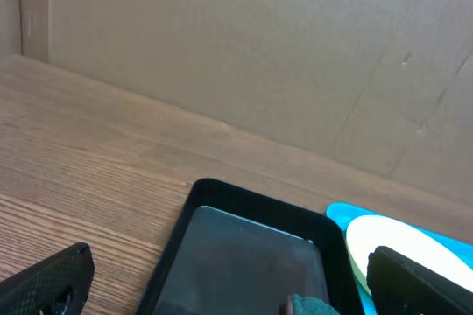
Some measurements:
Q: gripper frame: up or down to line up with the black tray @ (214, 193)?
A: Shift down.
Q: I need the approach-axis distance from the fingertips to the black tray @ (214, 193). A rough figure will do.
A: That'd be 23 cm.
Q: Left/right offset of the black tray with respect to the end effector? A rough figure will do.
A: Maybe 2 cm left.
